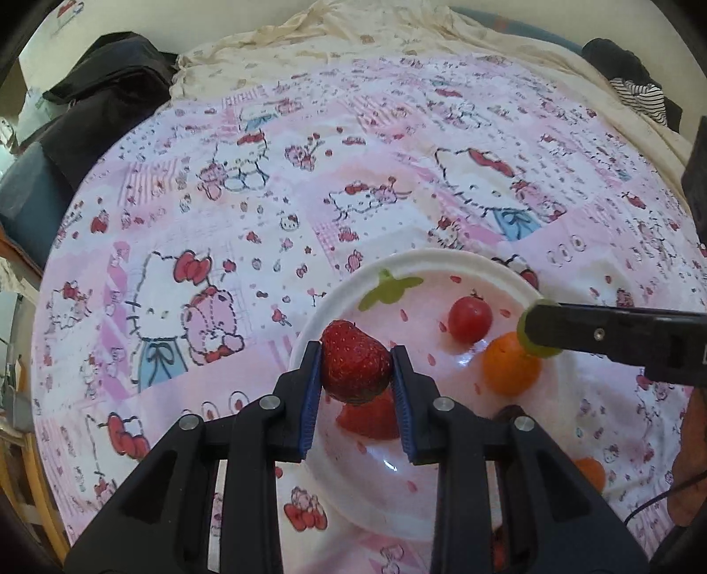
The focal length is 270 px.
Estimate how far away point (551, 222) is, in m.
0.213
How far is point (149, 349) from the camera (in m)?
0.157
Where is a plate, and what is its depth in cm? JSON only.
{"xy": [369, 479], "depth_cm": 13.4}
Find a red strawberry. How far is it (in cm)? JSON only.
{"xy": [357, 365], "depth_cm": 10.3}
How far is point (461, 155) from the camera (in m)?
0.267
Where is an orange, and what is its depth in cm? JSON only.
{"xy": [511, 371], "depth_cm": 14.4}
